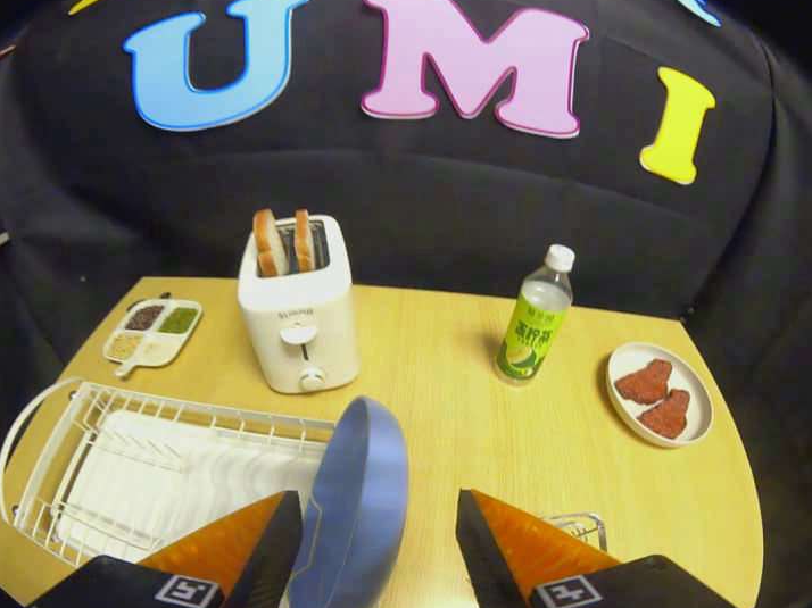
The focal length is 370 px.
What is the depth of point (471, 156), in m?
0.498
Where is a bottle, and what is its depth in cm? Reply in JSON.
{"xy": [544, 299], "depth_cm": 37.6}
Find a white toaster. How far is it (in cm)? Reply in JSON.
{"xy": [296, 305], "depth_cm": 34.5}
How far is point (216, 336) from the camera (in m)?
0.509
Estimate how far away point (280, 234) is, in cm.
42.7
